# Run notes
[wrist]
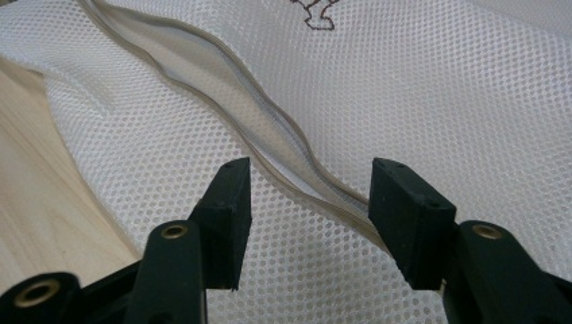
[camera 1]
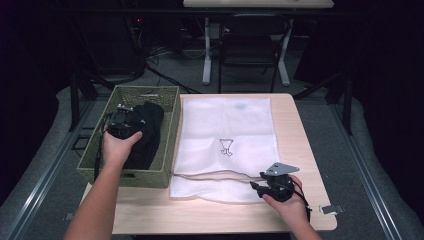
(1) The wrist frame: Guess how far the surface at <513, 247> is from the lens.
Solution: 6.2 centimeters
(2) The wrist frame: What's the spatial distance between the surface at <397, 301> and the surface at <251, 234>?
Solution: 7.0 centimeters
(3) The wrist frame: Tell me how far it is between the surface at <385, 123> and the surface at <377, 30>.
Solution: 7.3 centimeters
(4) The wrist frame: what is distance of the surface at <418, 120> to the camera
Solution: 17.1 centimeters
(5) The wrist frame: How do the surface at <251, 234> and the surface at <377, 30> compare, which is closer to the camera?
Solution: the surface at <251, 234>
